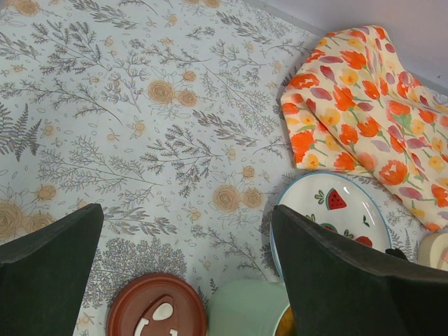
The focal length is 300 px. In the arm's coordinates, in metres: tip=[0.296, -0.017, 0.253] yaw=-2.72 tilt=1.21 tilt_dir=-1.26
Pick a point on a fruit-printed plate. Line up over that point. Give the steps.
Fruit-printed plate: at (320, 195)
Going straight down, the gripper lands at: (136, 246)
Offset right in the image: about 0.274 m
Offset up in the image: about 0.080 m
Image right, in the arm's axes = (cos(yaw), sin(yaw)) = (cos(-2.72), sin(-2.72)) = (-0.912, -0.409)
Image up, in the arm's axes = (-sin(yaw), cos(yaw)) = (0.409, -0.912)
Move = offset right * image right + offset up * image up = 0.274 * (-0.912, -0.409) + 0.080 * (0.409, -0.912) = (-0.217, -0.185) m
Target = tip + move = (0.296, -0.017) + (-0.217, -0.185) = (0.079, -0.202) m
Length of the move = sqrt((-0.217)^2 + (-0.185)^2) = 0.285 m
Already lined up (within 0.02 m)? 0.285 >= 0.02, so no
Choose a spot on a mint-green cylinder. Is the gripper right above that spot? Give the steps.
Mint-green cylinder: at (248, 304)
Going straight down, the gripper lands at: (136, 246)
Offset right in the image: about 0.102 m
Offset up in the image: about -0.061 m
Image right, in the arm's axes = (cos(yaw), sin(yaw)) = (cos(-2.72), sin(-2.72)) = (-0.912, -0.409)
Image up, in the arm's axes = (-sin(yaw), cos(yaw)) = (0.409, -0.912)
Move = offset right * image right + offset up * image up = 0.102 * (-0.912, -0.409) + (-0.061) * (0.409, -0.912) = (-0.118, 0.014) m
Target = tip + move = (0.296, -0.017) + (-0.118, 0.014) = (0.178, -0.003) m
Length of the move = sqrt((-0.118)^2 + 0.014^2) = 0.119 m
Lined up (within 0.02 m)? 0.119 >= 0.02, so no
